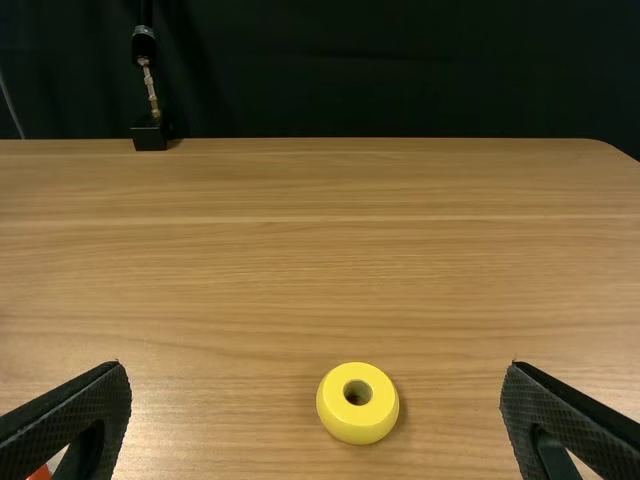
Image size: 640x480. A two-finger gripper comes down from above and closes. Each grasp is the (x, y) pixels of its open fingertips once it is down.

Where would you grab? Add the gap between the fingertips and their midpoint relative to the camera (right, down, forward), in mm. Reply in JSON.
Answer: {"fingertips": [[299, 400], [415, 421]], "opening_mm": 71, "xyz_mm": [26, 103, 234]}

